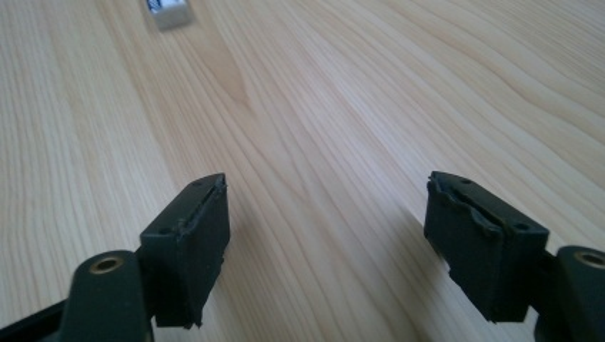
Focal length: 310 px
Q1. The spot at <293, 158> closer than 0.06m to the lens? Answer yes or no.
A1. No

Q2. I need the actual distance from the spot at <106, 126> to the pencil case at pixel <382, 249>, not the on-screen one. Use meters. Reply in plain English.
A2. I'd need a view that shows the pencil case, and this one doesn't.

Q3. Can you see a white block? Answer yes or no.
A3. Yes

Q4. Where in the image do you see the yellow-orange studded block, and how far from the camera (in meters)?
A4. I can't see the yellow-orange studded block here.

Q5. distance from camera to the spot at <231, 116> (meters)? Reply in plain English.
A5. Depth: 0.129m.

